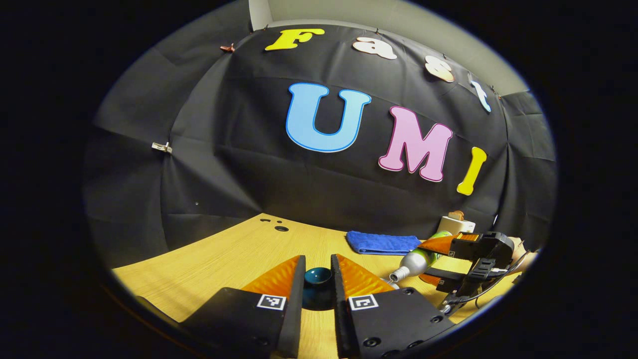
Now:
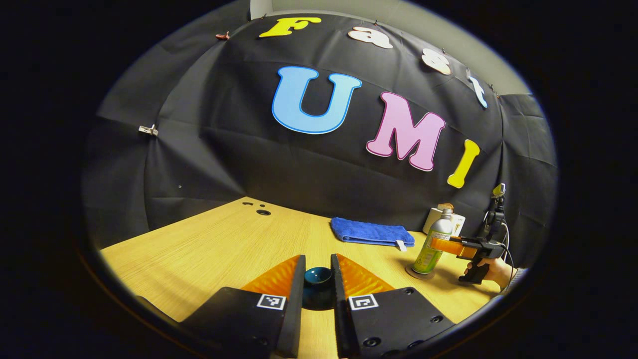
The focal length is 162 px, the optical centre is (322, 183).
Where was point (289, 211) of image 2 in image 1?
[306, 226]
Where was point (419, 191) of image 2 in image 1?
[430, 201]
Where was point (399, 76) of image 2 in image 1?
[405, 87]
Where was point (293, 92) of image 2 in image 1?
[306, 111]
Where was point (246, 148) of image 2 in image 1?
[262, 166]
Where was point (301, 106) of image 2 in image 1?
[314, 125]
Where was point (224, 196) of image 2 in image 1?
[241, 213]
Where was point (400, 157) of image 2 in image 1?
[411, 171]
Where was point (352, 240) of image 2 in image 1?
[368, 252]
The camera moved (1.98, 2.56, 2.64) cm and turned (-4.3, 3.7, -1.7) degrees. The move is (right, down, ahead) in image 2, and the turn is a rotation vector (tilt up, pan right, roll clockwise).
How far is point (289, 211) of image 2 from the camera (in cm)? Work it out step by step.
Same point in image 1: (306, 226)
Lens distortion: too large to triangulate
Estimated depth ~ 70.4 cm
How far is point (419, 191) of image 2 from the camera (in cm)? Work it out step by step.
Same point in image 1: (430, 201)
Lens distortion: too large to triangulate
Estimated depth ~ 68.9 cm
